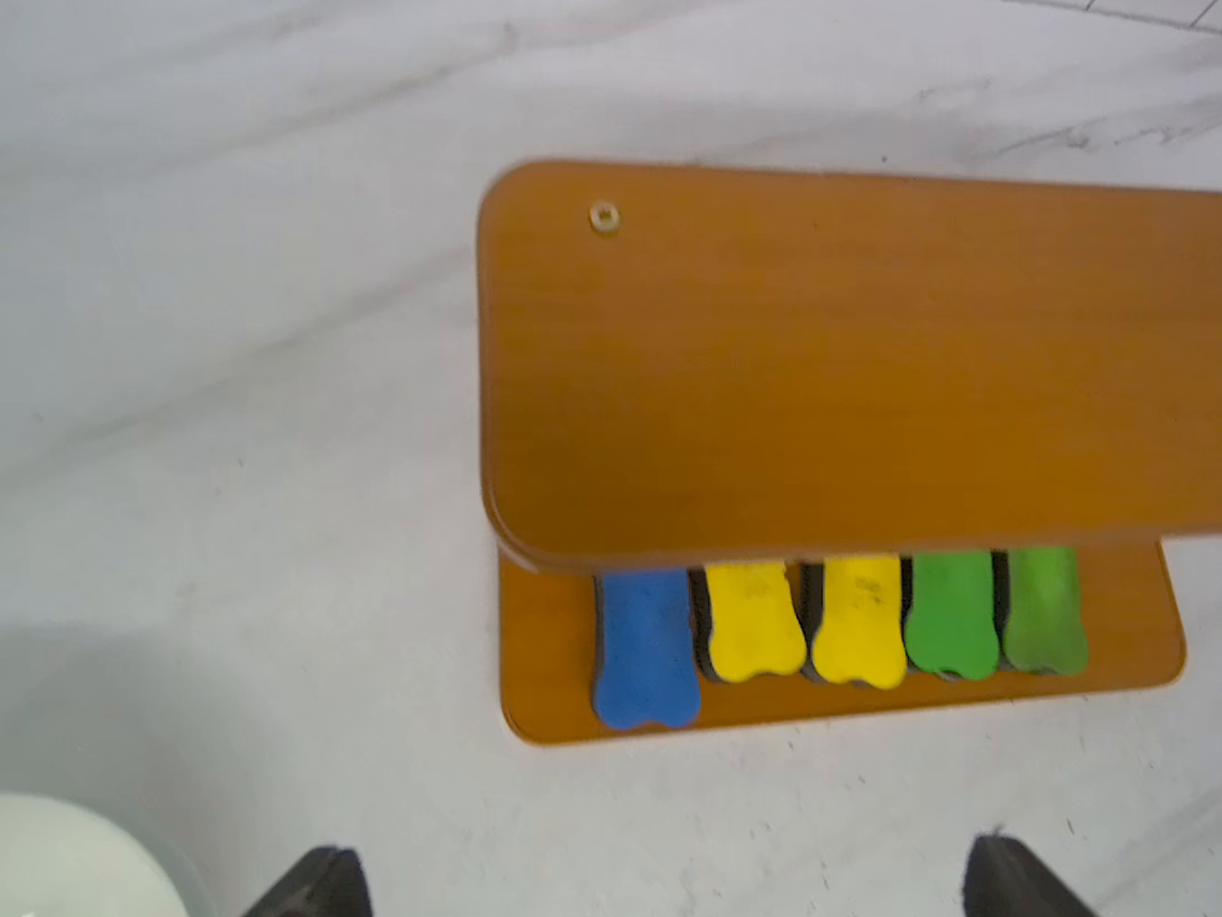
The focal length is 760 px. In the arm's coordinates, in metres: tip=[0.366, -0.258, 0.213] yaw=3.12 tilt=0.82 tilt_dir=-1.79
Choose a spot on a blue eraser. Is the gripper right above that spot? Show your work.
Blue eraser: pixel (645, 615)
Going straight down, the gripper lands at: (534, 770)
Gap right in the picture ≈ 0.035 m
Gap up in the picture ≈ 0.050 m
Picture right, in the arm's axes = (cos(yaw), sin(yaw)) = (cos(3.12), sin(3.12)) = (-1.000, 0.022)
Picture up, in the arm's axes = (-sin(yaw), cos(yaw)) = (-0.022, -1.000)
Move = gap right · picture right + gap up · picture up = 0.035 · (-1.000, 0.022) + 0.050 · (-0.022, -1.000) = (-0.036, -0.049) m
Target = tip + move = (0.366, -0.258) + (-0.036, -0.049) = (0.330, -0.307) m
Length of the move = √((-0.036)² + (-0.049)²) = 0.061 m
Lined up (within 0.02 m)? 0.061 ≥ 0.02, so no
